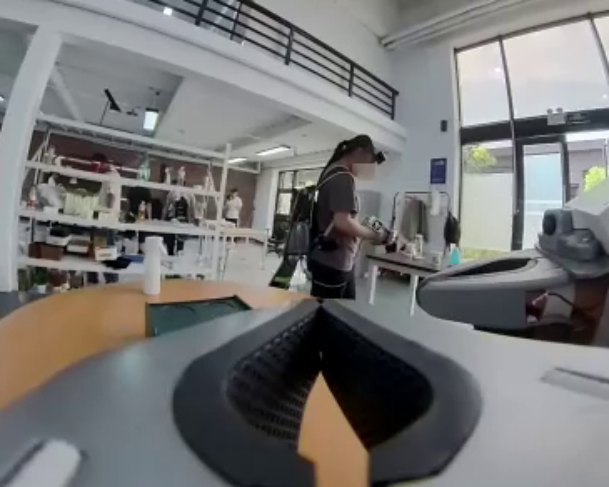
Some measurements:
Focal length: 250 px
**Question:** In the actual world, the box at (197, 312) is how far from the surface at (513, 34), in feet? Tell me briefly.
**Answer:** roughly 18.8 feet

